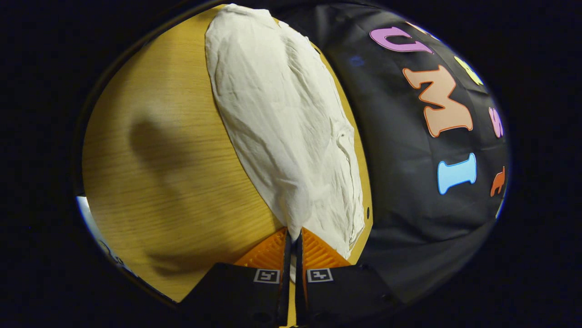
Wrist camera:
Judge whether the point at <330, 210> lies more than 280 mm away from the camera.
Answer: No
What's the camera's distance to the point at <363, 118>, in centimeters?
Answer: 59.9 cm
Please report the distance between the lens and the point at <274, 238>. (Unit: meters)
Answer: 0.109 m
